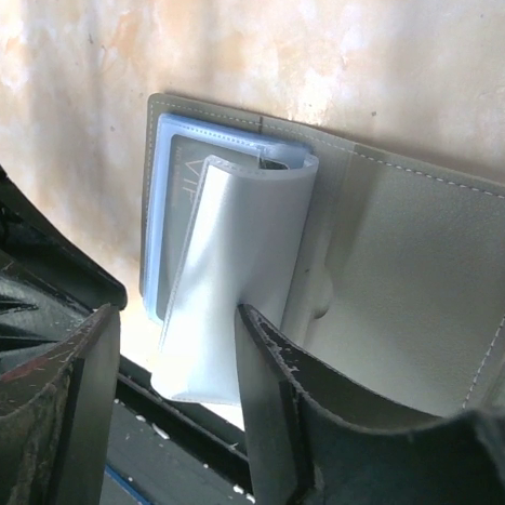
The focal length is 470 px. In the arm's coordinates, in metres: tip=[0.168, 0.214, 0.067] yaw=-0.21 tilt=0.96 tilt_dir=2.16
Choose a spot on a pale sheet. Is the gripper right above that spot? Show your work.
Pale sheet: pixel (239, 267)
Spot straight below the gripper: (199, 305)
Offset right in the picture ≈ 0.008 m
Offset up in the picture ≈ 0.013 m
Picture right, in the arm's axes = (cos(yaw), sin(yaw)) = (cos(-0.21), sin(-0.21)) = (0.978, -0.208)
Picture up, in the arm's axes = (-sin(yaw), cos(yaw)) = (0.208, 0.978)
Move = offset right × picture right + offset up × picture up = 0.008 × (0.978, -0.208) + 0.013 × (0.208, 0.978) = (0.011, 0.011) m
New position = tip + move = (0.168, 0.214) + (0.011, 0.011) = (0.179, 0.225) m
Length of the move = √(0.011² + 0.011²) = 0.016 m
Lined up (within 0.02 m)? 0.016 < 0.02, so yes
